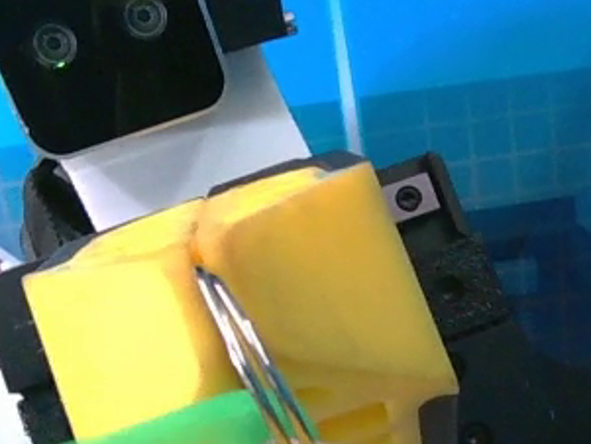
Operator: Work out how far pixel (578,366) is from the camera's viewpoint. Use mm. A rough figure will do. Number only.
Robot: 723
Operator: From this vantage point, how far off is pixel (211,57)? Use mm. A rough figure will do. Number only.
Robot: 166
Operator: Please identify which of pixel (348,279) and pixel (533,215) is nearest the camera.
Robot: pixel (348,279)
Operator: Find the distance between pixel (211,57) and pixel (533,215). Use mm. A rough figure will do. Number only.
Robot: 581
